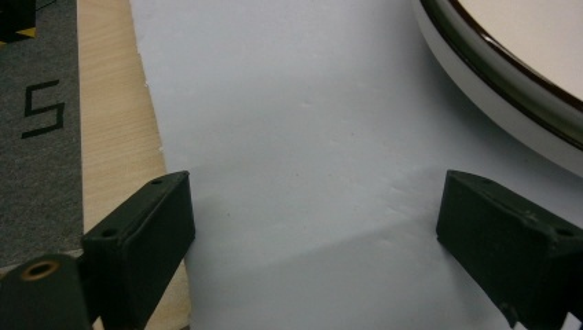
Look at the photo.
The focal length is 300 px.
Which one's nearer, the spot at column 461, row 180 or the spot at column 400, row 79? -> Going with the spot at column 461, row 180.
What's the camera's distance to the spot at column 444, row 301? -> Around 0.090m.
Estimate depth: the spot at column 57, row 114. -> The camera is 0.845m from the spot at column 57, row 114.
